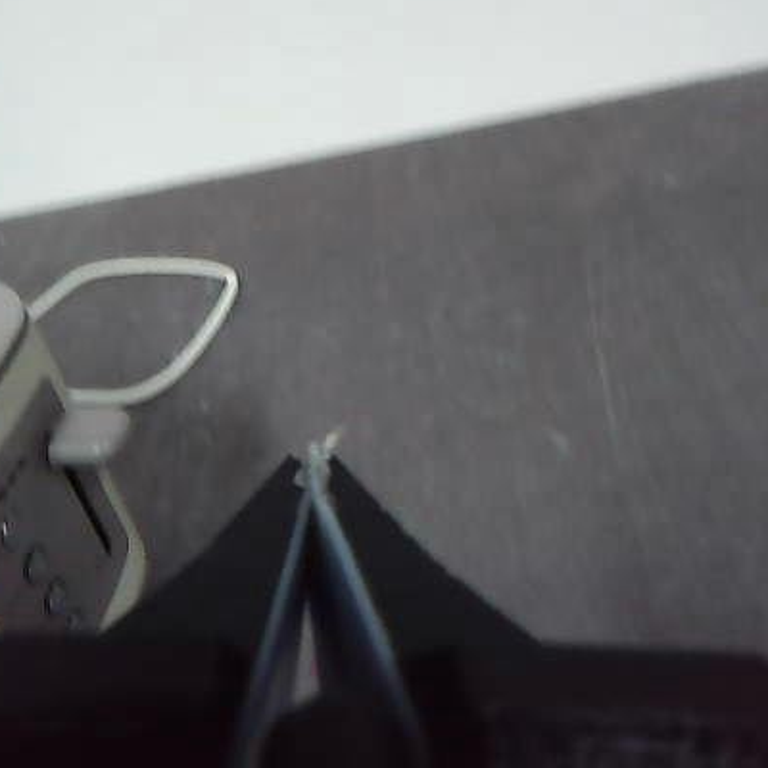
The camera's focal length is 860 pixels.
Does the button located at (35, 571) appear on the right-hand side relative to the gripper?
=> No
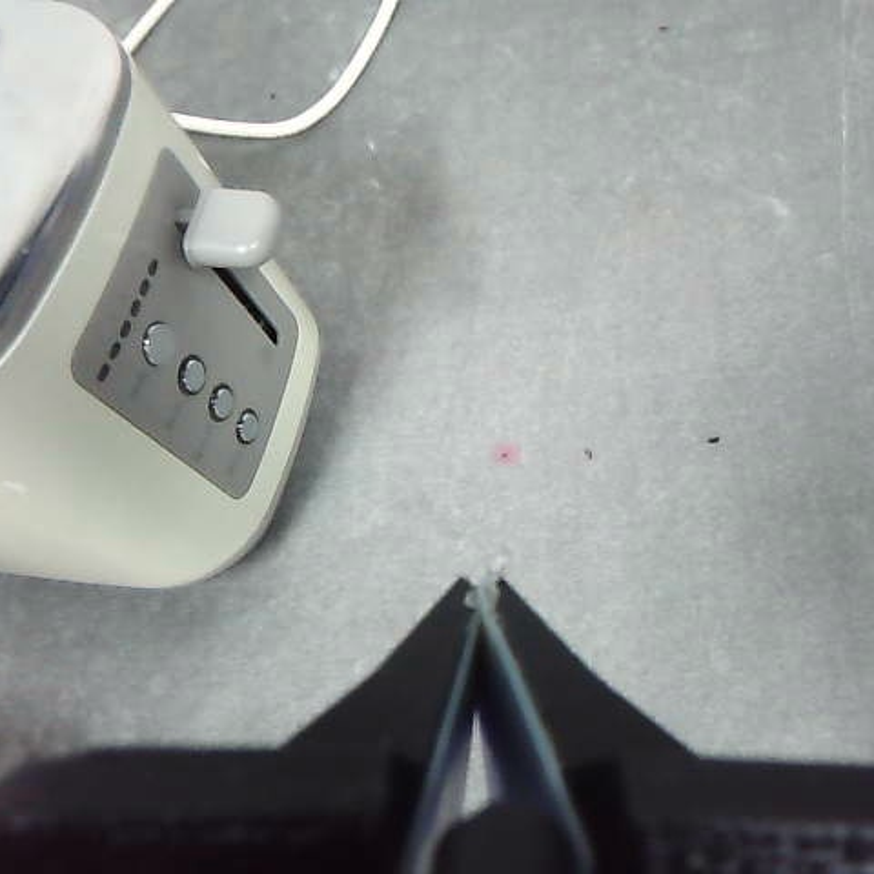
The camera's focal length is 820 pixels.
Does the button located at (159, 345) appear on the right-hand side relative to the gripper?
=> No
